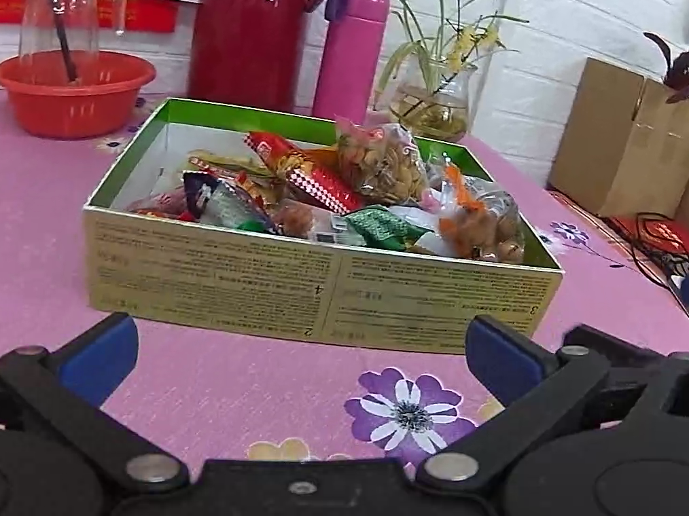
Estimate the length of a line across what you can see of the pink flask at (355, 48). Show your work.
Physical size ≈ 6.2 cm
Edge pixels: (324, 45), (380, 52)
Size in the image = √((380 - 324)² + (52 - 45)²) = 56 px
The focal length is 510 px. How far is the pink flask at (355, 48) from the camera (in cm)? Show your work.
Distance from the camera = focal length · physical size / size in the image = 510 · 6.2 / 56 = 56.5 cm
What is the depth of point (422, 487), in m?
0.056
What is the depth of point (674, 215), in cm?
80.3
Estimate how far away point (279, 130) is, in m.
0.445
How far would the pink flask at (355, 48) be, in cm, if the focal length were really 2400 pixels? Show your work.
Distance from the camera = focal length · physical size / size in the image = 2400 · 6.2 / 56 = 265.7 cm
